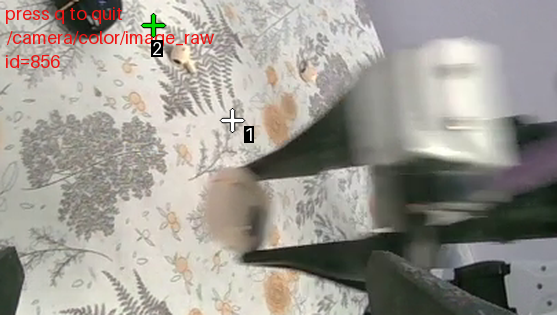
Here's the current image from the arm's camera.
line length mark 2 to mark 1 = 114 millimeters
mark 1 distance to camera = 547 millimeters
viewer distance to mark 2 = 487 millimeters
